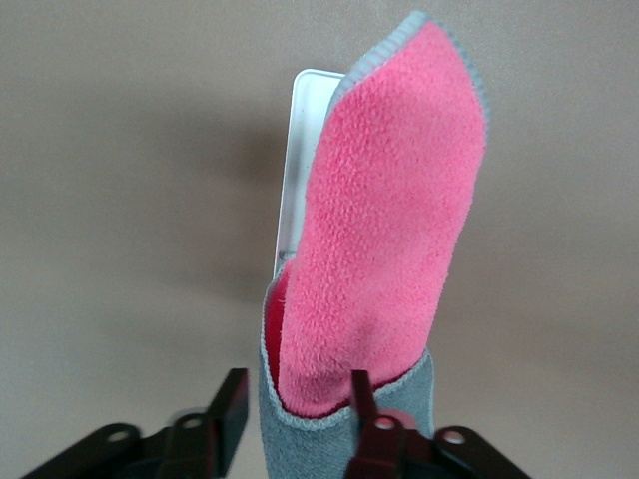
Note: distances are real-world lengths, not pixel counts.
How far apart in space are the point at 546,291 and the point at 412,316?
0.570 feet

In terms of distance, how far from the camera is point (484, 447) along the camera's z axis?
10.3 cm

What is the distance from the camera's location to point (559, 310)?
0.29m

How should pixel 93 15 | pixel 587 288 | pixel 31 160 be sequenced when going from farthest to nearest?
pixel 587 288, pixel 31 160, pixel 93 15

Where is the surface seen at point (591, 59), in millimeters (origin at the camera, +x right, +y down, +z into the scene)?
(159, -109, 227)

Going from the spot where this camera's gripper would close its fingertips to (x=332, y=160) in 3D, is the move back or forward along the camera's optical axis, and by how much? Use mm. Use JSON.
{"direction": "back", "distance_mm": 33}

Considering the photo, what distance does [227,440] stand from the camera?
13.3cm

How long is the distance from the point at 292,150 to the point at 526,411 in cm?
29.7

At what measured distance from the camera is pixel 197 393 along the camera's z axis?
0.33 metres

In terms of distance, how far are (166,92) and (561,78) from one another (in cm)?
24.2

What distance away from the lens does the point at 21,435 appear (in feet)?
1.17

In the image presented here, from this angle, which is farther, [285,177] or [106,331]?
[106,331]

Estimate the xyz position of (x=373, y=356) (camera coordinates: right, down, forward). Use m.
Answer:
(0.023, 0.050, 0.171)

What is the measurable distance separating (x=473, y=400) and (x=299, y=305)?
0.25m

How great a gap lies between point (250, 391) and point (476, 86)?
29.0 cm

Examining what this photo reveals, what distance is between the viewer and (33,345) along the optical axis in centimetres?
31.8

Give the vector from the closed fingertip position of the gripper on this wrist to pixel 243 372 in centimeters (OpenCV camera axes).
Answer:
(-2.3, -0.9, -0.4)

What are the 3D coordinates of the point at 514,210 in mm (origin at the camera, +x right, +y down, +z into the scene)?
(132, -23, 264)

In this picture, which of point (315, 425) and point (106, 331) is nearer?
point (315, 425)

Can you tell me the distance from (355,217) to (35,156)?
24.3 cm

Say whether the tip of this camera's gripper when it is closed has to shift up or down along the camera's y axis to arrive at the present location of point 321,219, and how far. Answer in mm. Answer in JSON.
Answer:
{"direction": "up", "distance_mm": 71}

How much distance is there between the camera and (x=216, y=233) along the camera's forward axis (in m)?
0.28

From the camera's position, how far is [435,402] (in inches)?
13.02

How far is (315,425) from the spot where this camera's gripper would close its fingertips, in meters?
0.02

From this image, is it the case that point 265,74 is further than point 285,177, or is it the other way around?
point 285,177

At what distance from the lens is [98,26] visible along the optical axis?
0.23 meters

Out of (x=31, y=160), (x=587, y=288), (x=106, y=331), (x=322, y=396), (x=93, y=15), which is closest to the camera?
(x=322, y=396)
